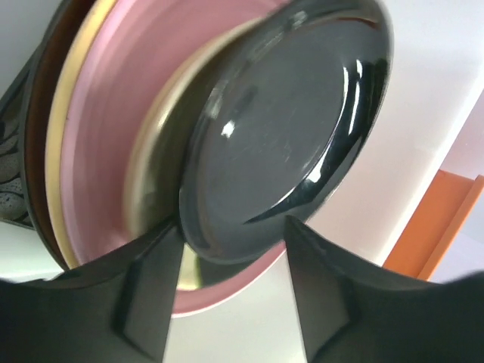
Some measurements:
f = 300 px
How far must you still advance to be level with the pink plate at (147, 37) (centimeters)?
Close to 2.0cm.
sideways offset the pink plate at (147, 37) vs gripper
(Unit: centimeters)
2.9cm to the left to line up with the pink plate at (147, 37).
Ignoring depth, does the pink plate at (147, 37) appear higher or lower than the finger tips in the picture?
The pink plate at (147, 37) is higher in the picture.
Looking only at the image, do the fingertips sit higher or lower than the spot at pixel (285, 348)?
The fingertips are higher in the image.
